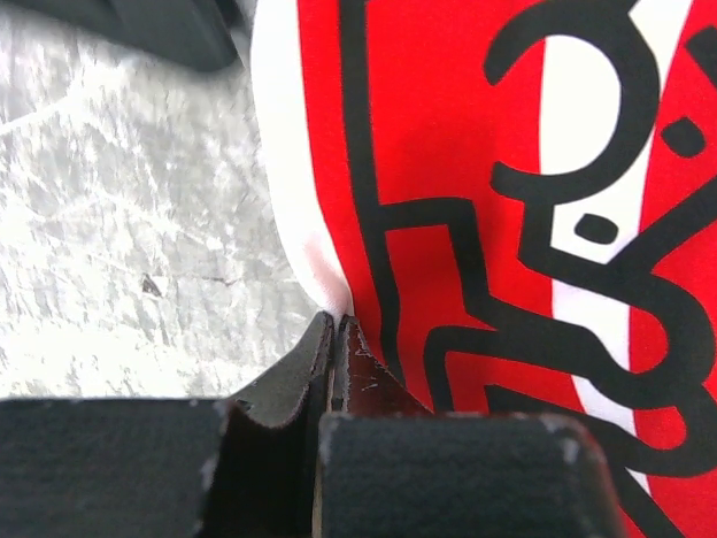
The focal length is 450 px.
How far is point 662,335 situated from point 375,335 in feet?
0.278

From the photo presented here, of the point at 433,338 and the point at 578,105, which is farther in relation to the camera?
the point at 433,338

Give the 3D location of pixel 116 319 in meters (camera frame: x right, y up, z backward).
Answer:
(-0.113, -0.023, -0.209)

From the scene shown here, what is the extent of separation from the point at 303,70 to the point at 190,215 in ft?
0.266

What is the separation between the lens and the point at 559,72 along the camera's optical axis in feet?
0.363

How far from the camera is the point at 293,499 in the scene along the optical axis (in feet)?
0.200

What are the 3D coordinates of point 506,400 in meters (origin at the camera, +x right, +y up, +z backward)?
(0.048, -0.043, -0.145)

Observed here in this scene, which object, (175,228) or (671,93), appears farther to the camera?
(175,228)

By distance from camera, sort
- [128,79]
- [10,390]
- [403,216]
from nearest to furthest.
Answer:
[403,216], [128,79], [10,390]

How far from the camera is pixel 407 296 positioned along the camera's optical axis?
14.7cm

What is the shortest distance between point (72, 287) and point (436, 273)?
18.0 cm

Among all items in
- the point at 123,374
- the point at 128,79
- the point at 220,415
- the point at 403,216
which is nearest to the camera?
the point at 220,415

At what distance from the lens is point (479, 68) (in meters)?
0.117

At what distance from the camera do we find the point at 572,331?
132 mm

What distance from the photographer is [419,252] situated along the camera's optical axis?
0.461 feet

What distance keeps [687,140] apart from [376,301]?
9.5 cm

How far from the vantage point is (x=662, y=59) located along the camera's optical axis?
10.2 cm

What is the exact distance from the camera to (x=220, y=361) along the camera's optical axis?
0.623 ft

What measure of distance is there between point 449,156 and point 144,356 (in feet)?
0.541

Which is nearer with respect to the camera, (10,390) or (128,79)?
(128,79)

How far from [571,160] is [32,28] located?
22.9cm

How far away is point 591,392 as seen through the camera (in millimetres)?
135

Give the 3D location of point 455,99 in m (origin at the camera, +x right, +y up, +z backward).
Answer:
(0.026, 0.046, -0.122)
